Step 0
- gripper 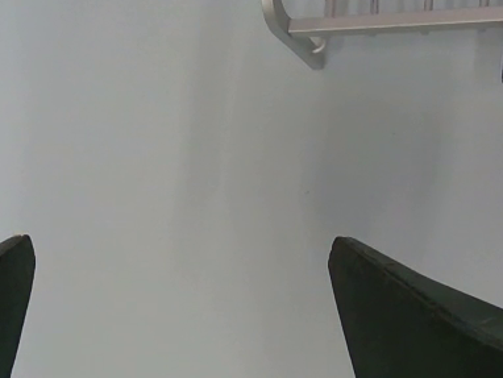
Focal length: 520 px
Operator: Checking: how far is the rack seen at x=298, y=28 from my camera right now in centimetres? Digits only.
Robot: 25
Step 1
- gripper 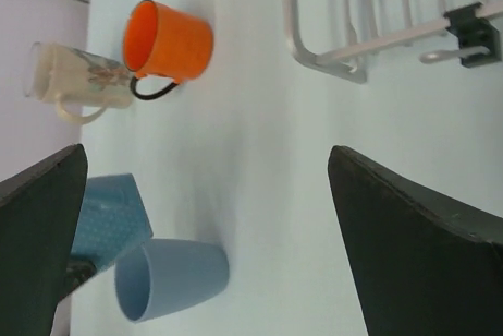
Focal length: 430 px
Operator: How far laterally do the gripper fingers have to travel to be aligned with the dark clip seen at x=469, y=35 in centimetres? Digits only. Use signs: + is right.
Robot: 15
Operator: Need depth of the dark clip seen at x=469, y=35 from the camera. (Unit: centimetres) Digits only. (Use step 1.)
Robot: 25
